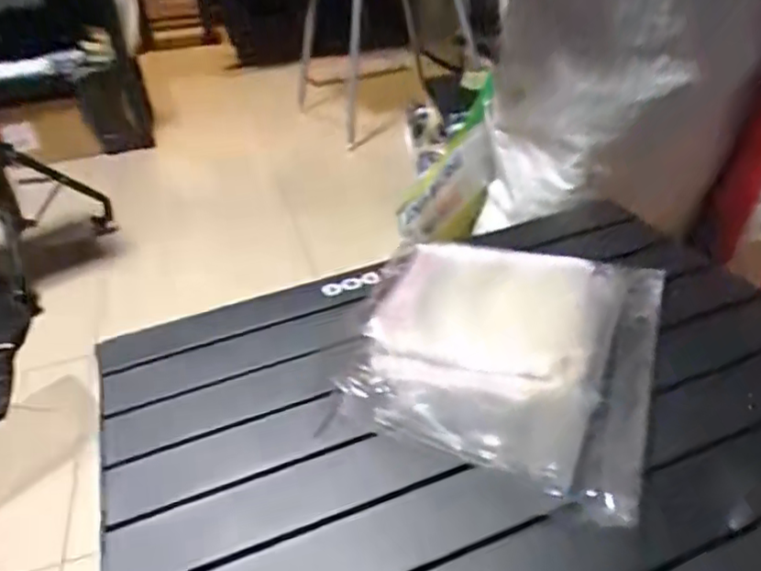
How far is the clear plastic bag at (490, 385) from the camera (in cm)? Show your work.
Edges: (336, 381), (648, 430)
True size ≈ 27.0 cm
Apparent size = sqrt((648 - 336)^2 + (430 - 381)^2) = 316 px
Focal length ≈ 630 px
Depth = focal length * true size / apparent size = 630 * 27.0 / 316 = 53.8 cm
